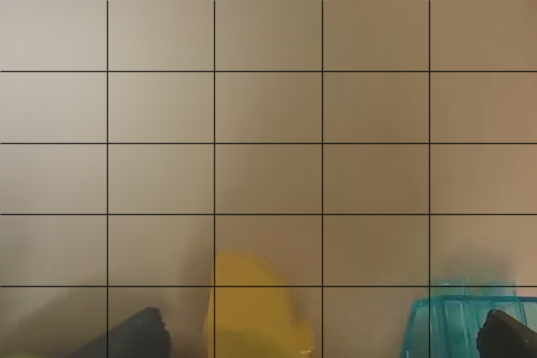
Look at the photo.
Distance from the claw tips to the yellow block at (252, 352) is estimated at 2 cm.
